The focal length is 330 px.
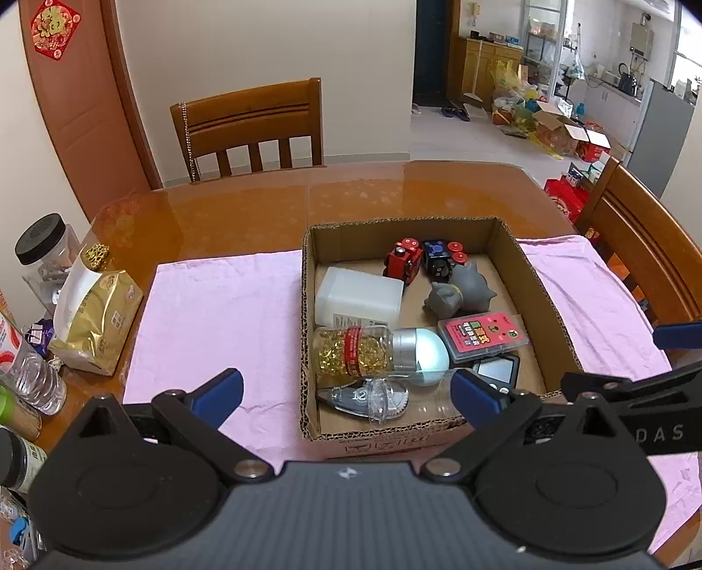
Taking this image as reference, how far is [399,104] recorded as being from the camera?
5.974ft

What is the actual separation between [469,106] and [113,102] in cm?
342.2

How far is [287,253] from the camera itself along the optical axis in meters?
0.444

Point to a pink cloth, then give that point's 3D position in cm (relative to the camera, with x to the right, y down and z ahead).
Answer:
(219, 316), at (-15.6, 2.6, 37.6)

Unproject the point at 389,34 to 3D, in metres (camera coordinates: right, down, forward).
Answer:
(0.248, -1.527, 1.449)

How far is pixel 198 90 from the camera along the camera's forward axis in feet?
5.130

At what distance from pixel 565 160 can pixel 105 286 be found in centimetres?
340.2

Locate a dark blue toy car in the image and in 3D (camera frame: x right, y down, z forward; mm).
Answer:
(441, 257), at (112, -45, 380)

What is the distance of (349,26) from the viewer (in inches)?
54.92

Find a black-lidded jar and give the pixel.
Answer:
(44, 250)

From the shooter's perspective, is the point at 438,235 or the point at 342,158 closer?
the point at 438,235

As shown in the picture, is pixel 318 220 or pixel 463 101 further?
pixel 463 101

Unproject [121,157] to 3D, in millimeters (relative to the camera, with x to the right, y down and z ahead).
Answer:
(-1370, -838, 1502)

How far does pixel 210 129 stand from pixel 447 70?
3.644 m

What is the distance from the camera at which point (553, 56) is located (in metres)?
2.443

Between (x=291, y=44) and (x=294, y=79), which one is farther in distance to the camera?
(x=294, y=79)

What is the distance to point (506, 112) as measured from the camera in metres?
2.796

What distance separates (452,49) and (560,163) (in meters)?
1.847

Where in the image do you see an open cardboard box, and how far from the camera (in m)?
(528, 301), 0.332 m

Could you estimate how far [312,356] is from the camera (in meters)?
0.288

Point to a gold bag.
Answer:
(94, 316)

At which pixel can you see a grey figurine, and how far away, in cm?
[460,292], 33.4 cm

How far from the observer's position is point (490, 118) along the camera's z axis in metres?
2.937
